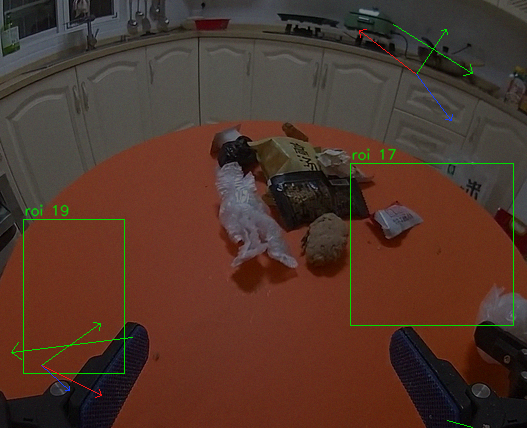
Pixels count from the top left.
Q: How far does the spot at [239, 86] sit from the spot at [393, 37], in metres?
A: 1.09
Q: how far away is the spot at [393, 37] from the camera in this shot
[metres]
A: 1.56
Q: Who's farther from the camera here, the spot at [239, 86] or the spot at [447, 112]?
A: spot at [239, 86]
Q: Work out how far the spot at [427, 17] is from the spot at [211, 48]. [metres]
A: 1.43
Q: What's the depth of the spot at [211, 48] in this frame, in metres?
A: 1.70
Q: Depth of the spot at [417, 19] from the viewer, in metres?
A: 1.41
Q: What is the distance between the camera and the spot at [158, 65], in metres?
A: 1.55
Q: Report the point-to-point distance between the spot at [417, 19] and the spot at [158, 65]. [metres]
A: 1.66
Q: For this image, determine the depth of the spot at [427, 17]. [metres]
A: 1.36
